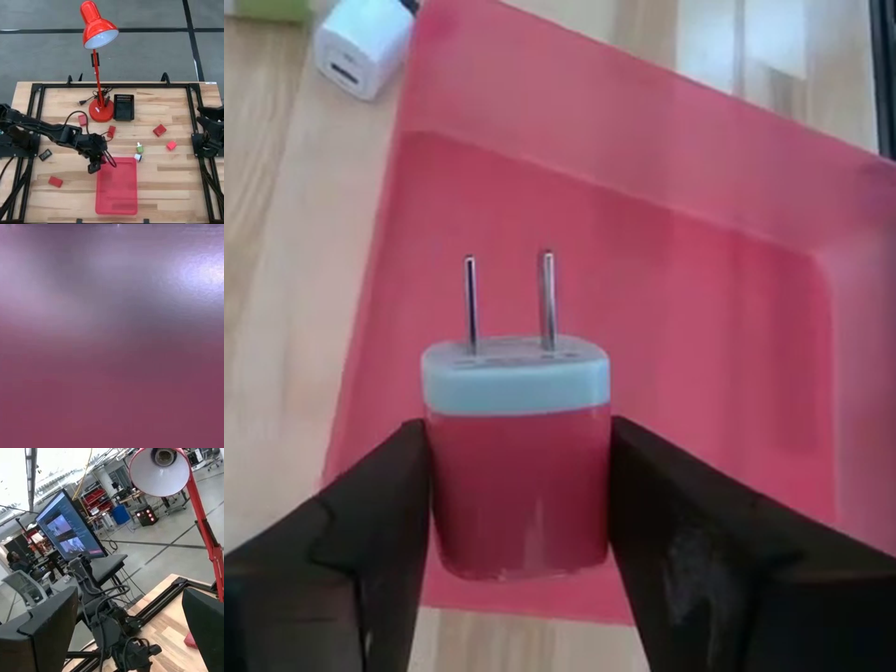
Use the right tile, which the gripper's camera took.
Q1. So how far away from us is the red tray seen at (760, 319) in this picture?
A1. 31.6 centimeters

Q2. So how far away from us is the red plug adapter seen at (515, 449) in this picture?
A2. 8.8 centimeters

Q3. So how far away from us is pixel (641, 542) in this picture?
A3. 8.8 centimeters

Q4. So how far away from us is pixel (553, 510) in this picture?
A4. 9.0 centimeters

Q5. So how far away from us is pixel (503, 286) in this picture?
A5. 25.4 centimeters

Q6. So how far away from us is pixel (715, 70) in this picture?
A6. 34.8 centimeters

